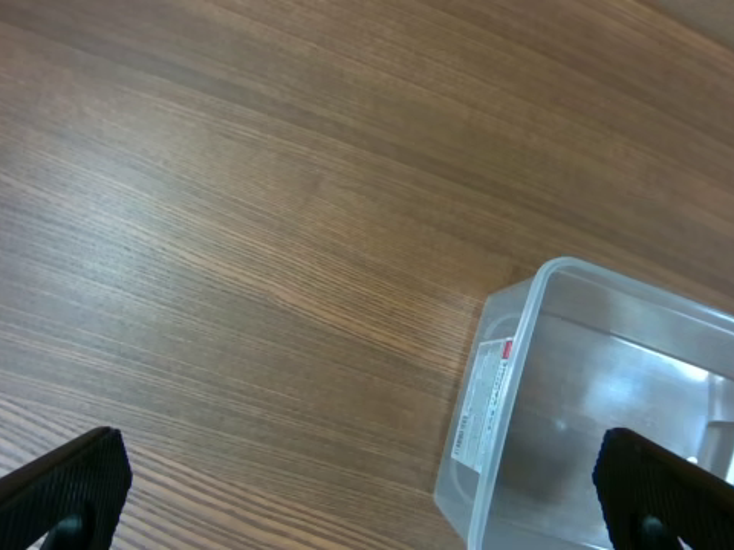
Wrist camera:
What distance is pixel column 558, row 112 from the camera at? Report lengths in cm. Depth: 42 centimetres.
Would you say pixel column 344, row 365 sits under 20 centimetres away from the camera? No.
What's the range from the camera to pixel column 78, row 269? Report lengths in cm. 33 centimetres.
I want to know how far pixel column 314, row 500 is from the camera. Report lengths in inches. Depth: 13 inches.
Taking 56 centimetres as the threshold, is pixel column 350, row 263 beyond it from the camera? No.
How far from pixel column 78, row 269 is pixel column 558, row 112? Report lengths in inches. Looks like 15 inches.
